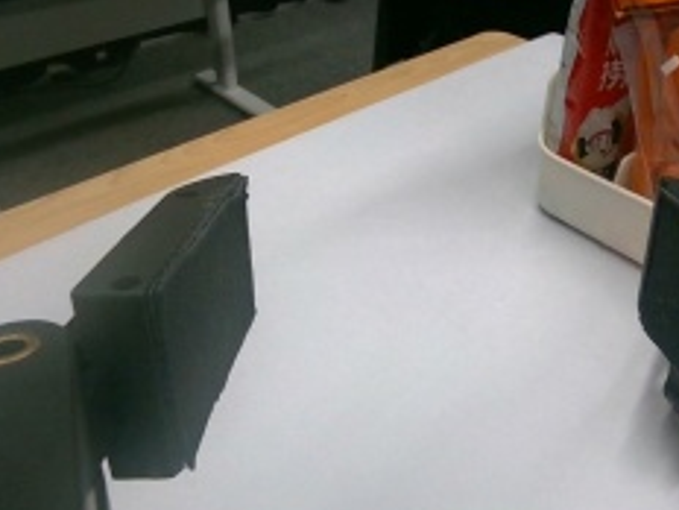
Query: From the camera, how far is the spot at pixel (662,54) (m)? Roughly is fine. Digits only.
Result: 0.31
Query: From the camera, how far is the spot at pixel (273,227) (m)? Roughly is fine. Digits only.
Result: 0.41
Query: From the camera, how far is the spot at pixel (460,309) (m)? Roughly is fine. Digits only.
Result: 0.35
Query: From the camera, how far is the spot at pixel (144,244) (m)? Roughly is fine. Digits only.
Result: 0.09
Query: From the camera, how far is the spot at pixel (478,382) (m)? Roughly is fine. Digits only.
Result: 0.31
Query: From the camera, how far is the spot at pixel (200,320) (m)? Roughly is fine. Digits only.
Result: 0.09
